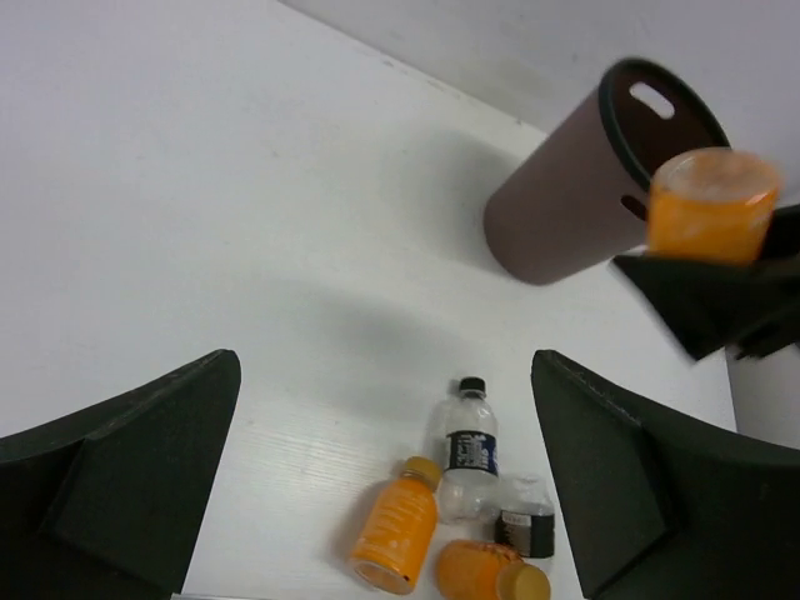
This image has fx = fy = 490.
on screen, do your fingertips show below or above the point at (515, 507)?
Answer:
above
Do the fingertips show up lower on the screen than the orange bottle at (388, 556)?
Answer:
nope
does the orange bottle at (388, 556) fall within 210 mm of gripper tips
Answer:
nope
